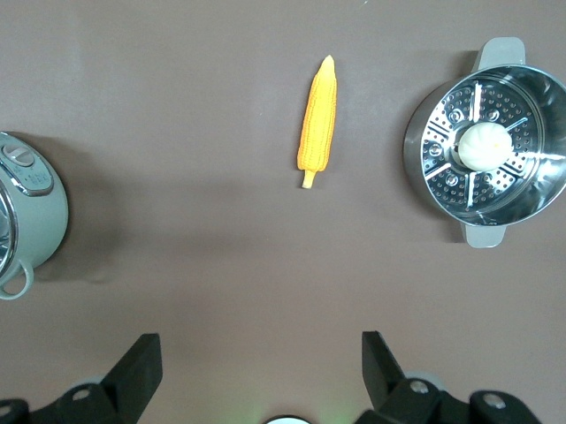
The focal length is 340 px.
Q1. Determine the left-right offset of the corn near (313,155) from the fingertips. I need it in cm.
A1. I'd say 5.9 cm to the right.

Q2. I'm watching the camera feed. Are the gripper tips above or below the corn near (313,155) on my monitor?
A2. In the frame, the gripper tips are below the corn near (313,155).

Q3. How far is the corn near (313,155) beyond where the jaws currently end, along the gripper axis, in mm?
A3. About 391 mm.

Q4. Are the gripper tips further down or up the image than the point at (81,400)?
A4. The gripper tips are further up in the image.

